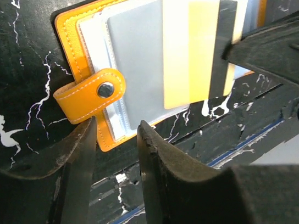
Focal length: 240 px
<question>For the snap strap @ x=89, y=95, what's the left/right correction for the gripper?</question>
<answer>0.5 inches to the left.</answer>
